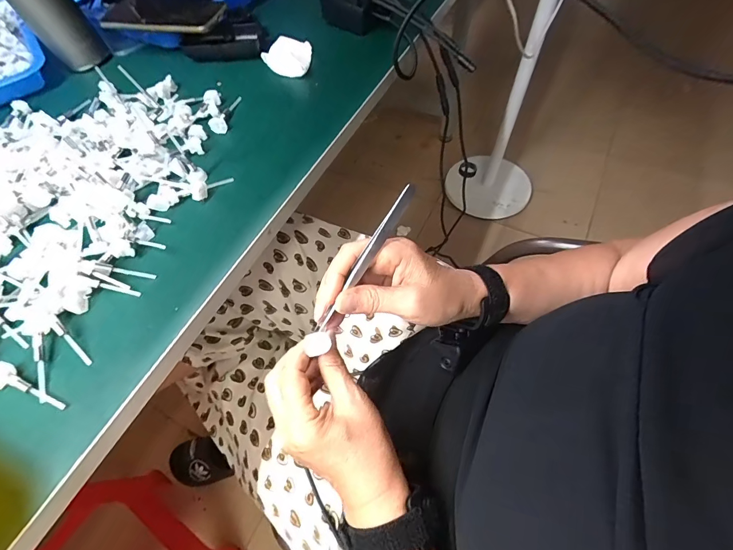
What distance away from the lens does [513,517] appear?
222 mm

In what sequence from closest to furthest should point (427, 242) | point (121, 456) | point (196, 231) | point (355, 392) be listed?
point (355, 392)
point (196, 231)
point (121, 456)
point (427, 242)

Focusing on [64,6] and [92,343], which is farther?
[64,6]

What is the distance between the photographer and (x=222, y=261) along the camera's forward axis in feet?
1.062

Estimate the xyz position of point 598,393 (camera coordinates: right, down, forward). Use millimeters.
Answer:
(148, 75, 230)

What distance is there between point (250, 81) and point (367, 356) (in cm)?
38.8

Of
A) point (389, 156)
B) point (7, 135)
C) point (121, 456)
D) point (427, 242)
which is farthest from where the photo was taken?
point (389, 156)

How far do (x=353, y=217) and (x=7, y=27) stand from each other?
1.037 metres

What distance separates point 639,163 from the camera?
128.6 cm

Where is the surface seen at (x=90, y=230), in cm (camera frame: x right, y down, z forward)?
(-25.0, -4.0, 32.6)

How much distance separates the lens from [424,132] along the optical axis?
1.312 m

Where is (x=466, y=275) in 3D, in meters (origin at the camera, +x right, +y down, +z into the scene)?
(0.087, 0.001, 0.313)

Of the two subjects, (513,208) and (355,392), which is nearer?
(355,392)

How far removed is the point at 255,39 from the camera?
0.480 meters

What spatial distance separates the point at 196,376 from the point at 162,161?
32.8 centimetres

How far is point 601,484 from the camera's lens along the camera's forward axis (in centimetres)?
20.4

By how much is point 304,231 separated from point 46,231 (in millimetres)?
251

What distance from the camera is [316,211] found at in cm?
141.9

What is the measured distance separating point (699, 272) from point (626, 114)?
1.383m

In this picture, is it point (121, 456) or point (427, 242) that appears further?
point (427, 242)

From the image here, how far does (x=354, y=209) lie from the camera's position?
4.643 ft

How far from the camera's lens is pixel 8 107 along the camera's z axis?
462mm

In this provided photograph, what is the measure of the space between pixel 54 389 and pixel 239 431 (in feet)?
0.761
